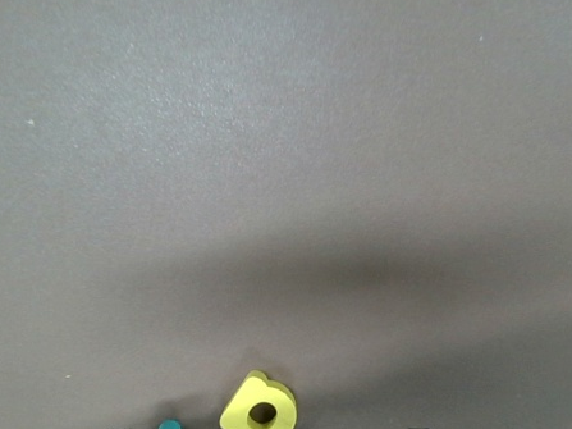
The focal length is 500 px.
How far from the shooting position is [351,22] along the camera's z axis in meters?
0.176

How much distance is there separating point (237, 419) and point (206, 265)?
0.191 ft

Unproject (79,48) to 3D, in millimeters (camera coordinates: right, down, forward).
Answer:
(-70, -57, 176)

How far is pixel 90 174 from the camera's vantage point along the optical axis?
179 millimetres

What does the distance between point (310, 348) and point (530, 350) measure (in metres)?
0.085

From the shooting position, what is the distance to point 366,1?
176mm

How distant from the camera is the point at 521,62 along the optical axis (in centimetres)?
17.7

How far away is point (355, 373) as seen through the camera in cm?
18.3

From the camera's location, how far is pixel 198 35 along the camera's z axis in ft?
0.578

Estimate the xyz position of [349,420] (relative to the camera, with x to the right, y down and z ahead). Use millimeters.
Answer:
(25, 79, 184)

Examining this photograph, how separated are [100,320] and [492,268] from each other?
146 millimetres

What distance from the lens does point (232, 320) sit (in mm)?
182

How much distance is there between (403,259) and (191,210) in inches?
3.12

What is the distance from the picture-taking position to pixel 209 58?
0.580ft

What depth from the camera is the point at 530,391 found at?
0.603ft

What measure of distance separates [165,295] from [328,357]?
0.212 ft

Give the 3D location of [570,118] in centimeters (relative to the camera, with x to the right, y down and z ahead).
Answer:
(10.3, -3.5, 17.8)
